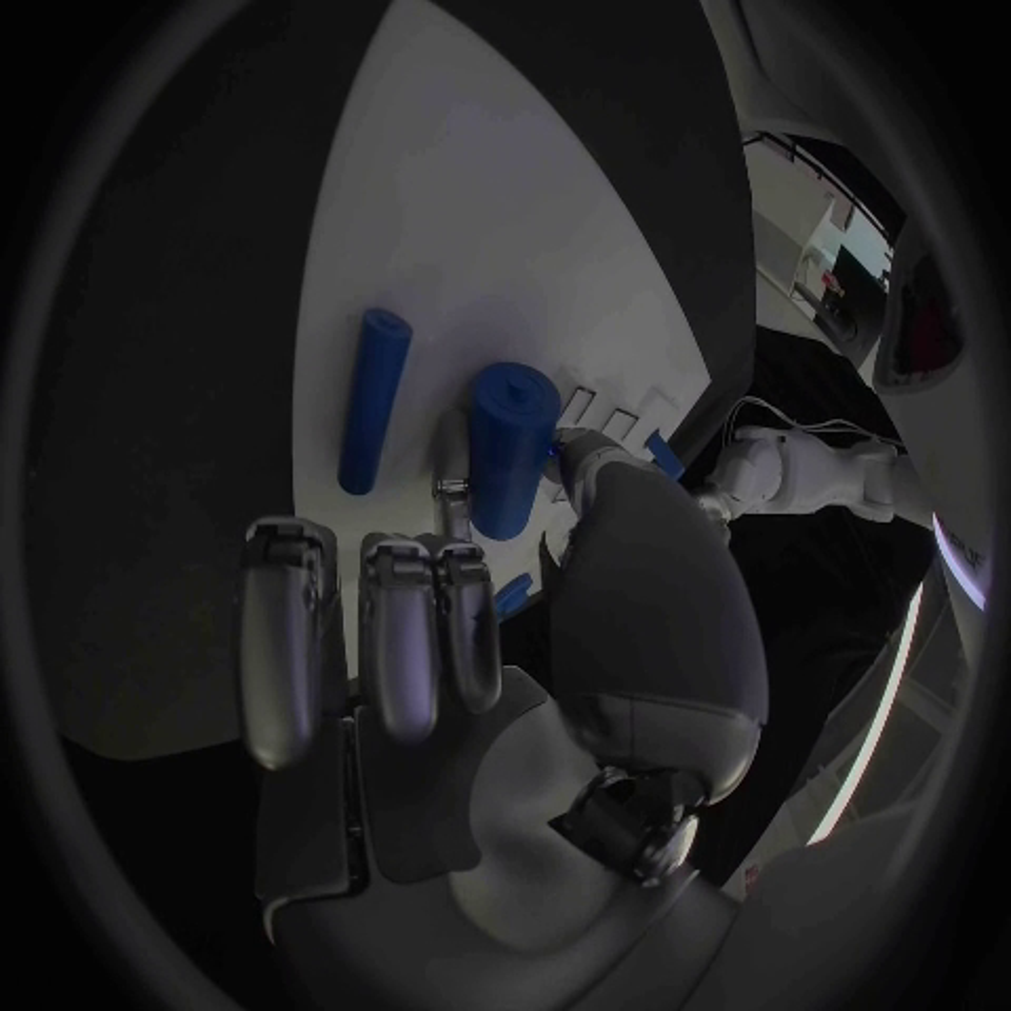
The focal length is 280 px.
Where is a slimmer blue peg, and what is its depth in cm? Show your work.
Position in the image: (373, 401)
Edges: (353, 494), (390, 312)
Span in the image = sqrt((390 - 353)^2 + (494 - 312)^2) = 186 px
Actual span: about 4.8 cm
Distance from the camera = focal length * actual span / span in the image = 280 * 4.8 / 186 = 7.2 cm
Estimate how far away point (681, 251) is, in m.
0.109
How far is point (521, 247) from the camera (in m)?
0.077
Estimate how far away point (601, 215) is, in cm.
7.9
